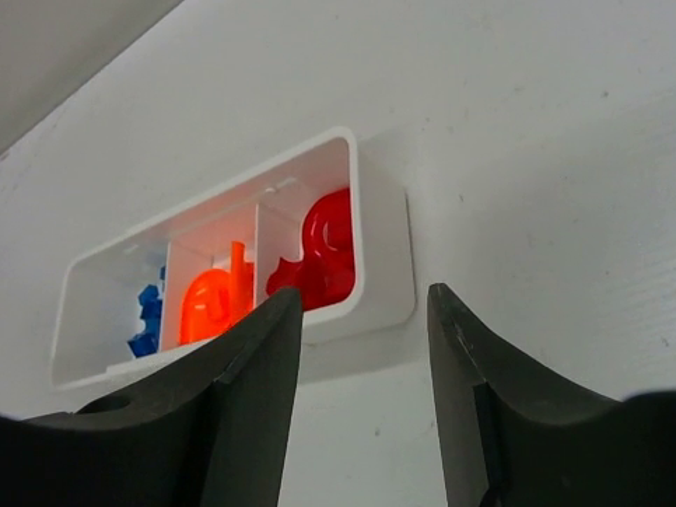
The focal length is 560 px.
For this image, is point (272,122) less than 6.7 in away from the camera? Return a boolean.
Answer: false
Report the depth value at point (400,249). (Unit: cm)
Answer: 29
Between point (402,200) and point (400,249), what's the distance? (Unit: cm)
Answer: 3
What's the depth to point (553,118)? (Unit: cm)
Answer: 27
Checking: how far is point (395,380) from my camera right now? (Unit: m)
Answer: 0.29
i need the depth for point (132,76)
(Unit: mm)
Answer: 610
